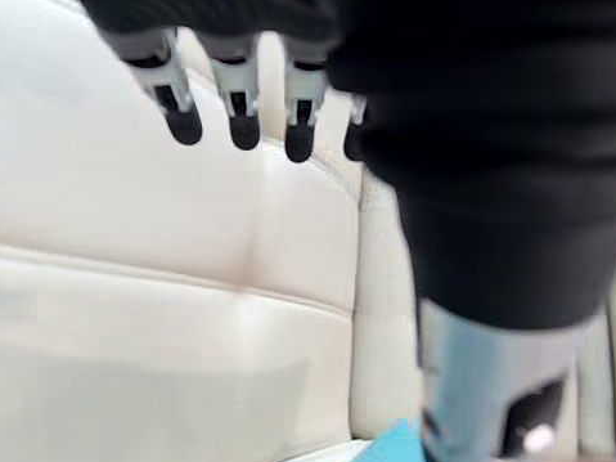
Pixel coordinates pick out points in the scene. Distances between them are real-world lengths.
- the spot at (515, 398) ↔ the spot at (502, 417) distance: 0.5 cm
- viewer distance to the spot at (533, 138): 4.6 cm
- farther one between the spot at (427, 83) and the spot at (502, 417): the spot at (502, 417)
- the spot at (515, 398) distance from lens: 6.7 cm
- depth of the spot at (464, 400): 7.0 cm
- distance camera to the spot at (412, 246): 6.4 cm
